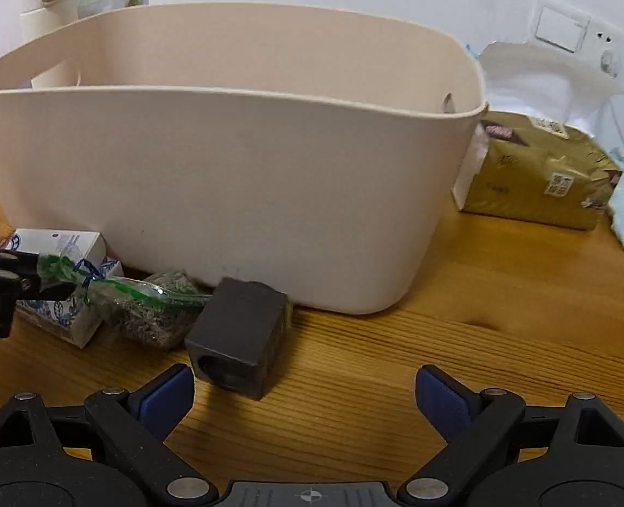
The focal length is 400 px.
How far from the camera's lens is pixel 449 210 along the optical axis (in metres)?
0.284

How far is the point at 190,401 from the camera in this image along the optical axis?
0.119 metres

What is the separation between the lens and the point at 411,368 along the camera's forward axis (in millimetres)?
186

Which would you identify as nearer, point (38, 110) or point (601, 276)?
point (38, 110)

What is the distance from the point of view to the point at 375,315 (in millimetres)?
209

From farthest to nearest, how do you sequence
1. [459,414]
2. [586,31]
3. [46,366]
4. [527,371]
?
[586,31], [527,371], [46,366], [459,414]

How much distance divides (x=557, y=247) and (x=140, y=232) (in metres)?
0.280

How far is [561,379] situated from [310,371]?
138mm

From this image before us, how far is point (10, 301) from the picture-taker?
0.102m

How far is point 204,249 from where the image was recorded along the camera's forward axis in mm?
177

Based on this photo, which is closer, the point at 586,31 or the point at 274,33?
the point at 274,33

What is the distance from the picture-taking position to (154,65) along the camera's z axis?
312 millimetres

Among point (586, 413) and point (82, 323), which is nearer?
point (586, 413)

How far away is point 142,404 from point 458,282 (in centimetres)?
19.2

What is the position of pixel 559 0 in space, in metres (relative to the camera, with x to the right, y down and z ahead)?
(0.348, -0.363, 0.410)

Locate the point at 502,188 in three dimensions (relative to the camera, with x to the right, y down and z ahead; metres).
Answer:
(0.134, -0.047, 0.262)

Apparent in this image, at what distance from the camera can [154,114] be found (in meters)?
0.127

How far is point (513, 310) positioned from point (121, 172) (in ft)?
0.714

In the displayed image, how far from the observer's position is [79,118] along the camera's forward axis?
5.24 inches

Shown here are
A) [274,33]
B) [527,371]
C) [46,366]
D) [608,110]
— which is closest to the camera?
[46,366]

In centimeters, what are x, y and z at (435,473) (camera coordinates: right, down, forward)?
(2.1, 3.7, 6.0)

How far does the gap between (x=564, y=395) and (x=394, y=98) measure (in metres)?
0.234

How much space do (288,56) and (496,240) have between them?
0.683 ft
